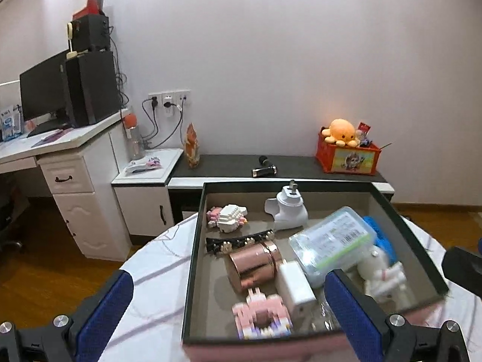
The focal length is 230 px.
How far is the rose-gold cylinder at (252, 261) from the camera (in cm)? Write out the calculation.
Physical span ≈ 4.3 cm
Edge pixels: (246, 246), (262, 283)
Span in the image = √((262 − 246)² + (283 − 246)²) = 40 px
Distance = focal length × physical span / span in the image = 230 × 4.3 / 40 = 24.7 cm
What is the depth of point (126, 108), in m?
1.173
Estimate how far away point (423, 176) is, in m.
1.305
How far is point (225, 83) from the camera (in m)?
1.128
